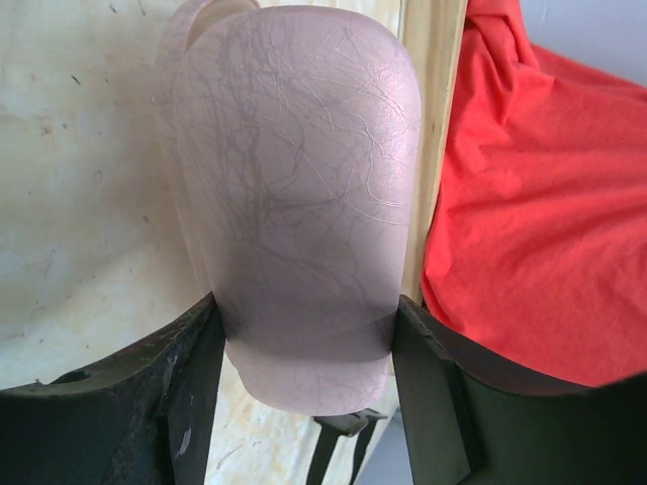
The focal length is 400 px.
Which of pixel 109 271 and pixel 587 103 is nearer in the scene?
pixel 109 271

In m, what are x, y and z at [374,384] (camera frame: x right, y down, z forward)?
(0.018, 0.048, 0.137)

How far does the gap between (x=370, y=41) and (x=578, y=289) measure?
392 mm

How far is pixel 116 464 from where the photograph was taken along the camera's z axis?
6.5cm

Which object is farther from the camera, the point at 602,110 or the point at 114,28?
the point at 602,110

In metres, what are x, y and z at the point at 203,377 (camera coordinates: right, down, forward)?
(-0.034, 0.037, 0.112)

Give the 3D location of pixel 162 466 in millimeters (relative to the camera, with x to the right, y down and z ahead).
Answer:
(-34, 46, 82)

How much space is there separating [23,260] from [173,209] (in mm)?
63

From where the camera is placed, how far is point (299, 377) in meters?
0.13

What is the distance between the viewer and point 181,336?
9.8 centimetres

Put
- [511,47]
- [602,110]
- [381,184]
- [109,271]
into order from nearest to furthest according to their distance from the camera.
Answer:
[381,184] → [109,271] → [511,47] → [602,110]

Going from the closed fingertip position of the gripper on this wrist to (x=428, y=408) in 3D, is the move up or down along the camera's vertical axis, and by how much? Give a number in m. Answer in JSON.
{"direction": "down", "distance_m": 0.021}

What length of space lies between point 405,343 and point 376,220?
0.04 meters

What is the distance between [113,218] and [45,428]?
0.402 feet

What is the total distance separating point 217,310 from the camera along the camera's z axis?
12.9cm

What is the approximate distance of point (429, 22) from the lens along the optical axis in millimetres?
326

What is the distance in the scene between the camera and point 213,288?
12.2cm

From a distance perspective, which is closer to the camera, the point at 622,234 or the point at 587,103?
the point at 622,234

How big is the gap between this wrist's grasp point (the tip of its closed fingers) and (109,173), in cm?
9.1

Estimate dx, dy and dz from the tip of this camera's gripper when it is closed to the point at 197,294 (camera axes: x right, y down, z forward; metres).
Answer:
(-0.063, 0.006, 0.059)

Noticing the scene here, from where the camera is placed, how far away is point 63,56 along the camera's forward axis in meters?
0.13

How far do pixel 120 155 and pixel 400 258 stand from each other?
114mm

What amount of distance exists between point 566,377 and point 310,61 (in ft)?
1.25

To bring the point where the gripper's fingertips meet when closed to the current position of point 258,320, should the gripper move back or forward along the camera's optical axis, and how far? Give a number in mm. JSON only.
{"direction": "back", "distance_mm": 29}

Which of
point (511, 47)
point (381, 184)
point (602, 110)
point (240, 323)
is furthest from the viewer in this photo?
point (602, 110)

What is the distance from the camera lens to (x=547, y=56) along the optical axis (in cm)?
45.1

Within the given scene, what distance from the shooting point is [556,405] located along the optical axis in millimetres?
48
